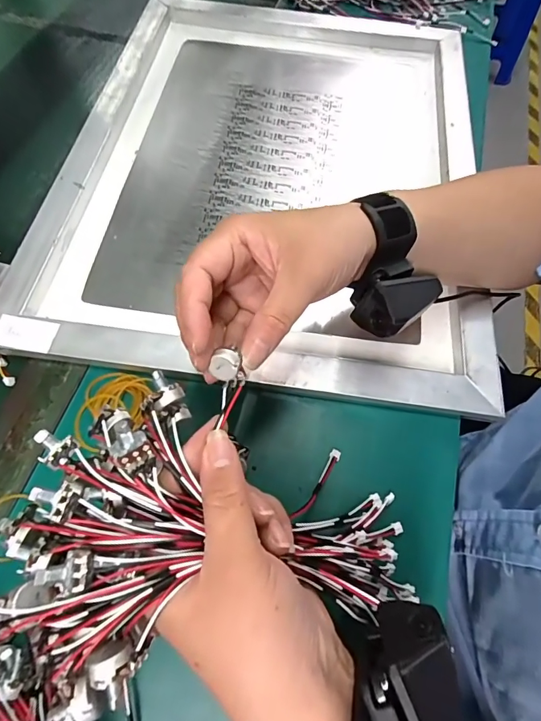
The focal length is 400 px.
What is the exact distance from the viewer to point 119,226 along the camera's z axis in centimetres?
38.3

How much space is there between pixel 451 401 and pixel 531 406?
0.193 ft

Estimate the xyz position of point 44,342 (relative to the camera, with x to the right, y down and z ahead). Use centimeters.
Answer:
(-17.8, -1.7, 32.2)

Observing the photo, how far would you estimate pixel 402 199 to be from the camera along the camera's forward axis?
0.822 feet

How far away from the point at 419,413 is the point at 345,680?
189 millimetres

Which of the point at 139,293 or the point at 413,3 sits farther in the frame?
the point at 413,3

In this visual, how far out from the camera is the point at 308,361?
1.048ft

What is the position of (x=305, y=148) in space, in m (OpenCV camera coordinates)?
(0.039, -0.240, 0.424)

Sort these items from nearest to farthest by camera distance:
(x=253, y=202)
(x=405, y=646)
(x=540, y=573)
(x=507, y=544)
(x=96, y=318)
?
(x=405, y=646), (x=540, y=573), (x=507, y=544), (x=96, y=318), (x=253, y=202)

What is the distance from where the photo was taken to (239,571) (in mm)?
171

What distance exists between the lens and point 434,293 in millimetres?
265

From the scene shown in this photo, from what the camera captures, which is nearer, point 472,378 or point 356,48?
point 472,378

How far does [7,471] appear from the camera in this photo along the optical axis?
12.24 inches

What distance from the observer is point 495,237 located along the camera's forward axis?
278 millimetres

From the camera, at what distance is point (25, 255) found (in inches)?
13.93

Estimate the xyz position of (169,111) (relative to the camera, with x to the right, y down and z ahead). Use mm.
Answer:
(-117, -291, 438)

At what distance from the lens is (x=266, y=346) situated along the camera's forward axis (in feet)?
0.688

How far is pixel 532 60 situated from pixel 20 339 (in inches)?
85.18

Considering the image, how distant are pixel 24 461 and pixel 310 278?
0.257 meters

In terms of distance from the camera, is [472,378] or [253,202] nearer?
[472,378]

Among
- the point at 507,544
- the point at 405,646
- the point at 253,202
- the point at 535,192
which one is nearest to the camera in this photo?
the point at 405,646

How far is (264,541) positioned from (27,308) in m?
0.277

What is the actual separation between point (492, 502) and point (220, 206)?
35.2 centimetres
